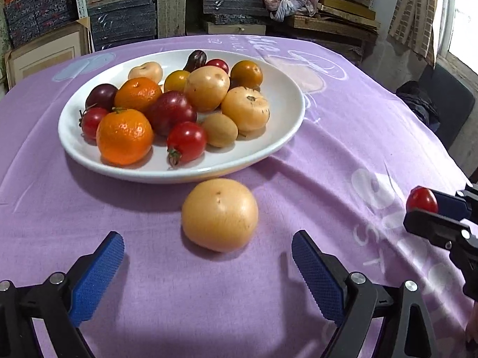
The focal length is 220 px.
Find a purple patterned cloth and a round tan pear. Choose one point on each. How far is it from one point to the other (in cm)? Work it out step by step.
Purple patterned cloth: pixel (182, 318), depth ~ 10.4 cm
Round tan pear: pixel (220, 211), depth ~ 11.4 cm
Gap across the image ~ 6.6 cm
Depth gap = 11.4 - 10.4 = 1.0 cm
Distance = sqrt(gap across the image**2 + depth gap**2) = sqrt(6.6**2 + 1.0**2) = 6.7 cm
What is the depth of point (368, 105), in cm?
27.8
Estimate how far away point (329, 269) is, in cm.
7.3
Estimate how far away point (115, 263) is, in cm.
10.0
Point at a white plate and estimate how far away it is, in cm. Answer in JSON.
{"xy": [284, 97], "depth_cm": 21.6}
